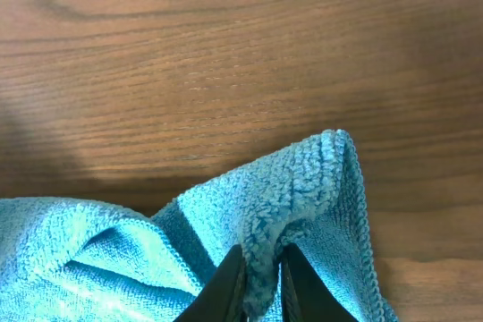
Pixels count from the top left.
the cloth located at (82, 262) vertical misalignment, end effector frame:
down: 5.0 centimeters
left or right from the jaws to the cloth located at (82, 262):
left
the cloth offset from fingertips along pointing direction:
5.2 centimeters
